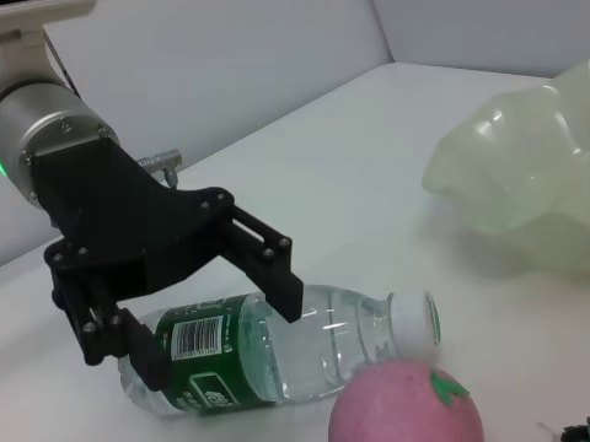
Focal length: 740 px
closer to viewer the surface at <188, 397> vs the surface at <315, 262>	The surface at <188, 397>.
closer to viewer the surface at <527, 300> vs the surface at <98, 301>	The surface at <98, 301>.
closer to viewer the surface at <472, 285> vs the surface at <101, 366>	The surface at <472, 285>.
the surface at <279, 360> camera depth	38.2 cm.
